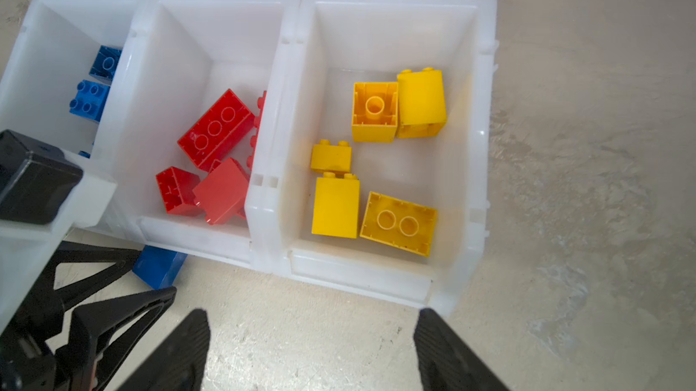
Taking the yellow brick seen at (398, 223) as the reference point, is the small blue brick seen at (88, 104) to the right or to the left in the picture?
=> Left
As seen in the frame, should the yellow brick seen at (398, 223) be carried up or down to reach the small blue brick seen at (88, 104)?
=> Up
